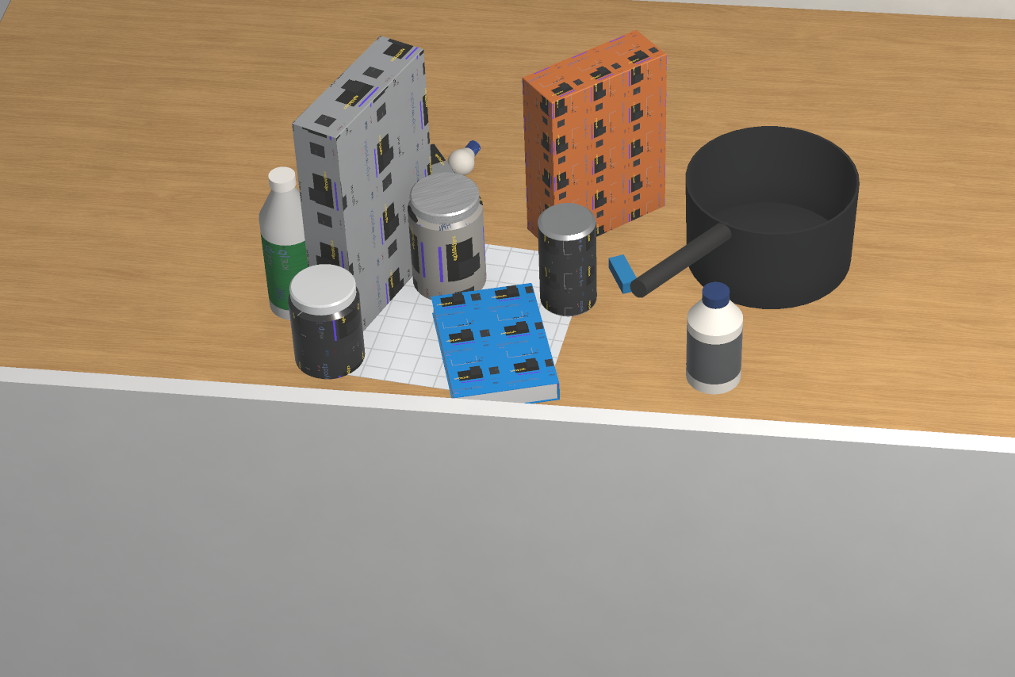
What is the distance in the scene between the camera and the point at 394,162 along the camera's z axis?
2.856 meters

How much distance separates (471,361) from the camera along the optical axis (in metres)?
2.842

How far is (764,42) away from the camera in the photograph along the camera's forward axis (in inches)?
130.65

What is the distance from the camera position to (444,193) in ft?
9.490

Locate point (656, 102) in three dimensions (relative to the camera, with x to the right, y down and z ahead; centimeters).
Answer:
(17.3, -27.5, 295.9)

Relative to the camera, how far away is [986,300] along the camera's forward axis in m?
2.929

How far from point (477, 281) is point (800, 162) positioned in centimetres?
41.5

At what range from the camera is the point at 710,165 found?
2999 mm

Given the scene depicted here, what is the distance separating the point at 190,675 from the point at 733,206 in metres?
0.897

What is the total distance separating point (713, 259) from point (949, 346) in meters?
0.286

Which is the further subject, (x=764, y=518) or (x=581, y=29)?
(x=581, y=29)

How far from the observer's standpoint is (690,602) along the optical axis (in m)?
2.459

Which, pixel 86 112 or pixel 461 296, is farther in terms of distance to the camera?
pixel 86 112

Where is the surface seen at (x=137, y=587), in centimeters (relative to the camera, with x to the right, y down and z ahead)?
(-37.2, 25.0, 255.4)

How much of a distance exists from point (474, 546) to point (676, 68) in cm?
103.1

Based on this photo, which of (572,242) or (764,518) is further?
(572,242)

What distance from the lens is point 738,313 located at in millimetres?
2785

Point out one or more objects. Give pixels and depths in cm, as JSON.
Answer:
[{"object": "book", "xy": [496, 346], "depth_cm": 285.9}, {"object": "jar", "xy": [326, 322], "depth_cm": 280.0}]
